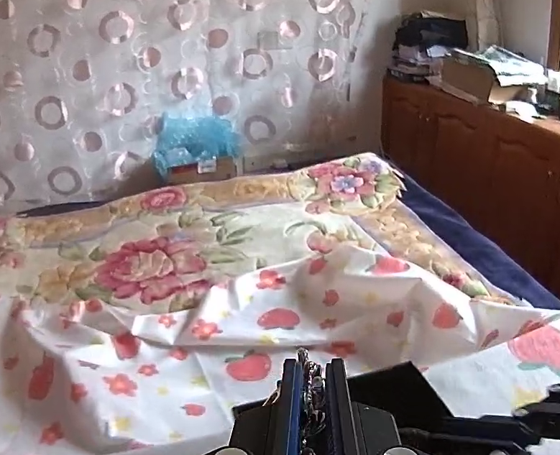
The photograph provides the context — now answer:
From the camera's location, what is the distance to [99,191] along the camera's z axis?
1933 millimetres

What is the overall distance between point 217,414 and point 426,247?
2.250 feet

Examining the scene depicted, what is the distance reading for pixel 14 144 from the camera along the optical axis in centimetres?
169.0

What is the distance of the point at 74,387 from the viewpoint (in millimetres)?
568

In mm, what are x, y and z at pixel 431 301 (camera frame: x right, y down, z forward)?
(248, 120, 688)

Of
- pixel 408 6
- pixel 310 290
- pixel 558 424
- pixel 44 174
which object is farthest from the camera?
pixel 408 6

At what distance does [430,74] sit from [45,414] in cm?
199.9

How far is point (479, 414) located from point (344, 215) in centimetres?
95.1

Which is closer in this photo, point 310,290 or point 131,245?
point 310,290

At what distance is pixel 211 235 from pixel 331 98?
4.023ft

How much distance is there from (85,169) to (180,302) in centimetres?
126.3

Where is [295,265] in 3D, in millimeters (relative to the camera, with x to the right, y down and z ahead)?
(35, 84, 979)

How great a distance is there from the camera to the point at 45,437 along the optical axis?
532 millimetres

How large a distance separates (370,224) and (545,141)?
2.420 ft

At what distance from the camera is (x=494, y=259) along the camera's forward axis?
1.000 m

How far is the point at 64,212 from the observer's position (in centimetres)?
125.6

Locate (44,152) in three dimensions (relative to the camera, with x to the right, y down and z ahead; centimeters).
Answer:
(-105.3, -35.1, 175.8)

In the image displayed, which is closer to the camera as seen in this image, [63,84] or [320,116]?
[63,84]

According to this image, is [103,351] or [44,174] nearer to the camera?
[103,351]

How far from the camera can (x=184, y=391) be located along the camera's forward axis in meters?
0.651

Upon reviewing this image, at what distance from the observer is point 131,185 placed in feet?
6.481

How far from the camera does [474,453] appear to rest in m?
0.182

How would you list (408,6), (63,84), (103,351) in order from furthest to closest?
(408,6) > (63,84) > (103,351)
